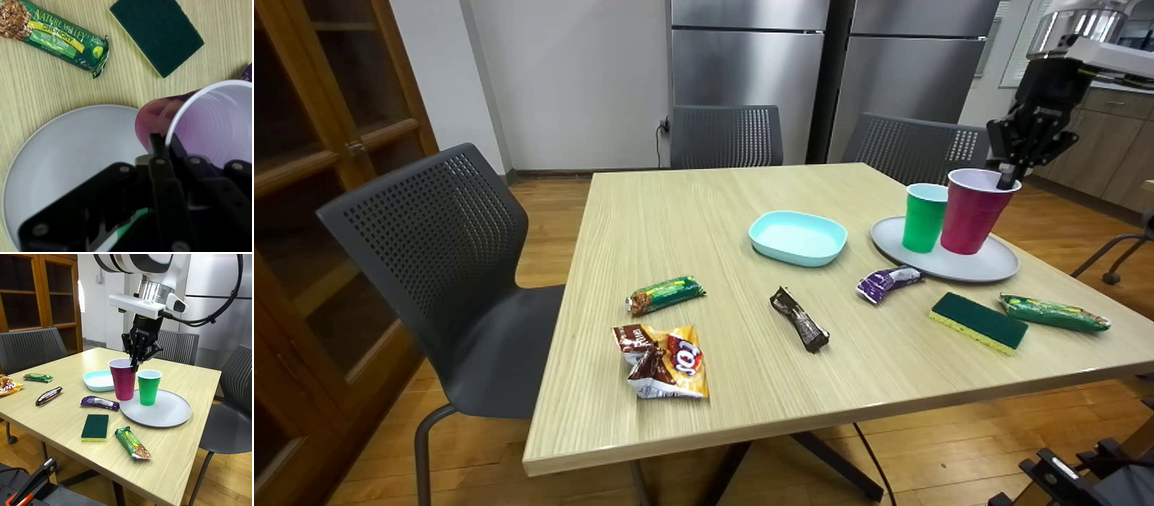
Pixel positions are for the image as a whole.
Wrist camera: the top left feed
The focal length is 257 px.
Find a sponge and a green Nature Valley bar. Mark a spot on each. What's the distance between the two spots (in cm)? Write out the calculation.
Sponge: pixel (158, 37), depth: about 31.6 cm
Green Nature Valley bar: pixel (51, 35), depth: about 29.0 cm
Gap across the image: about 12.6 cm
Depth gap = 31.6 - 29.0 = 2.6 cm
Straight-line distance = sqrt(gap across the image^2 + depth gap^2) = sqrt(12.6^2 + 2.6^2) = 12.9 cm
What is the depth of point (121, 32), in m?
0.327
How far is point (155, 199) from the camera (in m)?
0.095
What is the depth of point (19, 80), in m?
0.318
